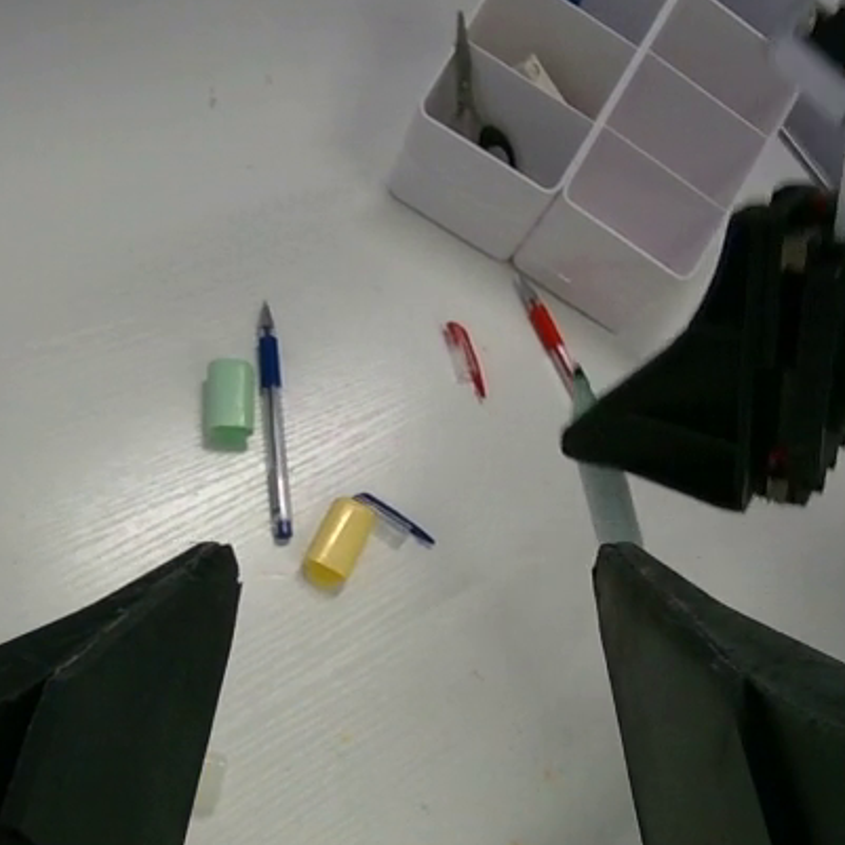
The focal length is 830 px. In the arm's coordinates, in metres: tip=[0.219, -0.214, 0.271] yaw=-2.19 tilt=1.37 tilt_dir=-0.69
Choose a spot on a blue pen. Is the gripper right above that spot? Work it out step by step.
Blue pen: at (266, 348)
Where the gripper would land: (235, 751)
Offset right in the image ≈ -0.007 m (measured in the arm's xy plane; from this camera angle, the point appears right of the landing spot)
Offset up in the image ≈ 0.204 m
Image right, in the arm's axes = (cos(yaw), sin(yaw)) = (cos(-2.19), sin(-2.19)) = (-0.580, -0.814)
Image up, in the arm's axes = (-sin(yaw), cos(yaw)) = (0.814, -0.580)
Move = offset right × image right + offset up × image up = -0.007 × (-0.580, -0.814) + 0.204 × (0.814, -0.580) = (0.170, -0.113) m
New position = tip + move = (0.219, -0.214) + (0.170, -0.113) = (0.389, -0.327) m
Length of the move = √(0.170² + (-0.113)²) = 0.204 m
Lined up (within 0.02 m)? 0.204 ≥ 0.02, so no
